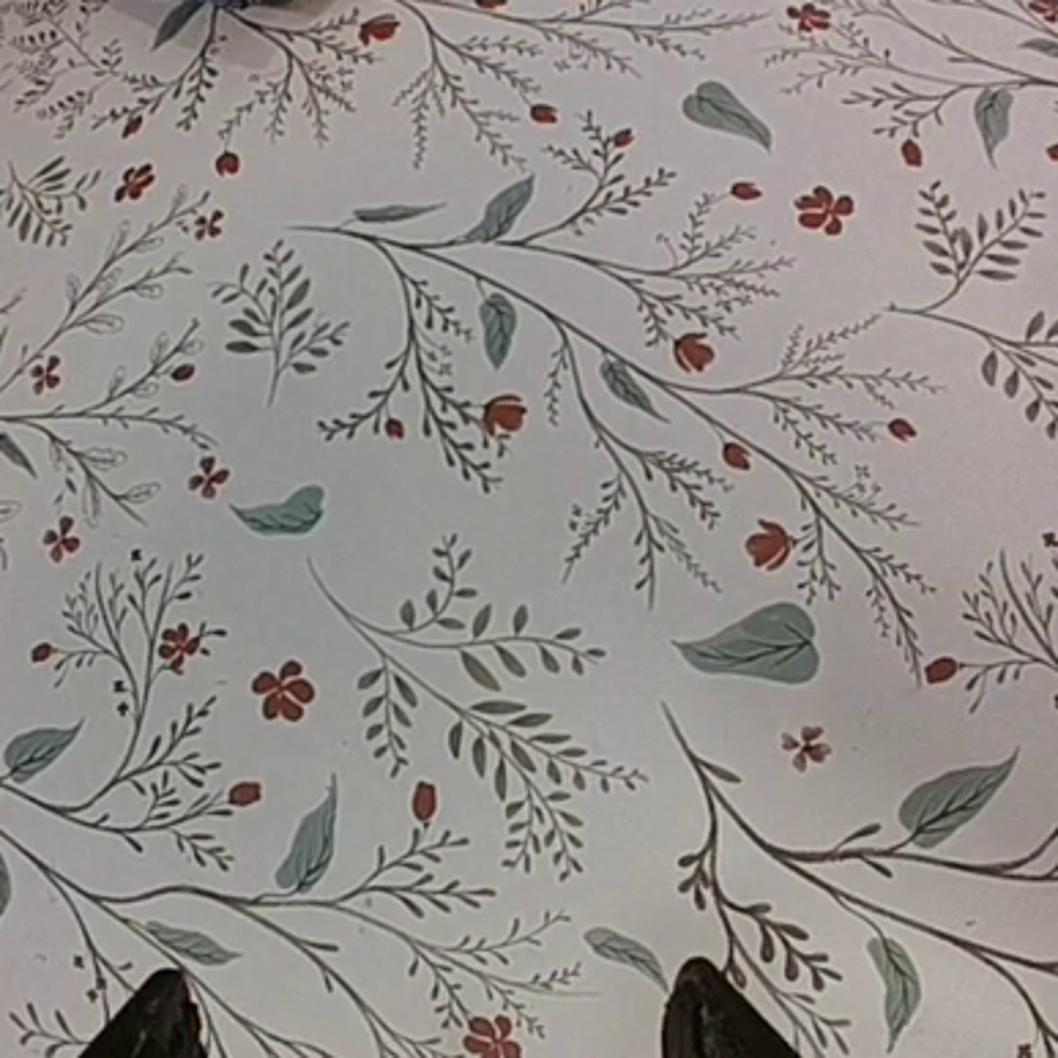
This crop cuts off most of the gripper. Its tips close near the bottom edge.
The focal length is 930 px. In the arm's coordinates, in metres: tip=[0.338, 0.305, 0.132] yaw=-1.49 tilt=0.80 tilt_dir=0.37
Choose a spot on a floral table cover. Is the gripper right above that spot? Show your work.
Floral table cover: at (537, 463)
Where the gripper would land: (579, 910)
Offset right in the image: about -0.003 m
Offset up in the image: about 0.113 m
Image right, in the arm's axes = (cos(yaw), sin(yaw)) = (cos(-1.49), sin(-1.49)) = (0.081, -0.997)
Image up, in the arm's axes = (-sin(yaw), cos(yaw)) = (0.997, 0.081)
Move = offset right * image right + offset up * image up = -0.003 * (0.081, -0.997) + 0.113 * (0.997, 0.081) = (0.112, 0.012) m
Goal = tip + move = (0.338, 0.305) + (0.112, 0.012) = (0.450, 0.317) m
Distance to move = sqrt(0.112^2 + 0.012^2) = 0.113 m
Lined up (within 0.02 m)? 0.113 >= 0.02, so no
